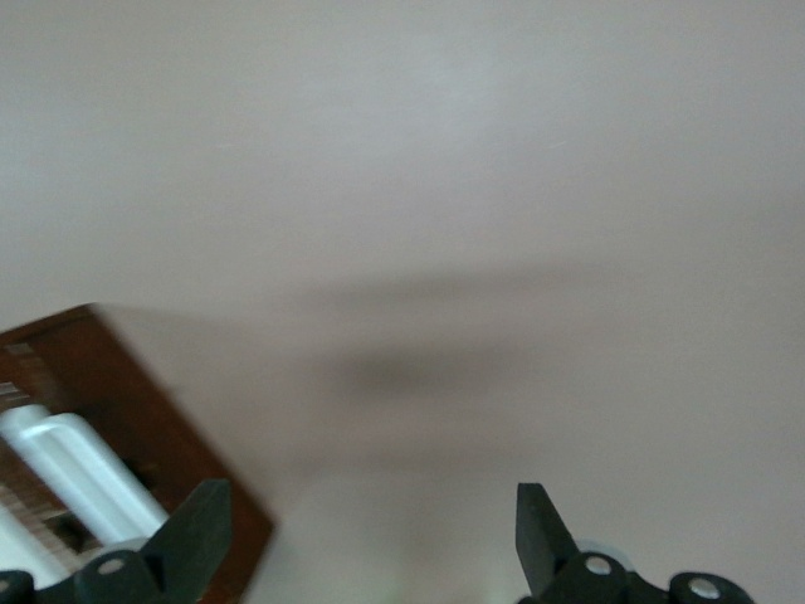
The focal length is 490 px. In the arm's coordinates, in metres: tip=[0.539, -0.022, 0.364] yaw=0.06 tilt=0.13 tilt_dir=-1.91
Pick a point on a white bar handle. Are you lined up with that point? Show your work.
White bar handle: pixel (82, 473)
Going straight down, the gripper lands at: (410, 259)
Error right in the image ≈ -0.279 m
Error up in the image ≈ -0.158 m
Image right, in the arm's axes = (cos(yaw), sin(yaw)) = (cos(0.06), sin(0.06)) = (0.998, 0.060)
Image up, in the arm's axes = (-sin(yaw), cos(yaw)) = (-0.060, 0.998)
Move = error right * image right + error up * image up = -0.279 * (0.998, 0.060) + (-0.158) * (-0.060, 0.998) = (-0.269, -0.174) m
Goal = tip + move = (0.539, -0.022) + (-0.269, -0.174) = (0.270, -0.196) m
Distance to move = sqrt((-0.269)^2 + (-0.174)^2) = 0.320 m
Lined up (within 0.02 m)? 0.320 >= 0.02, so no
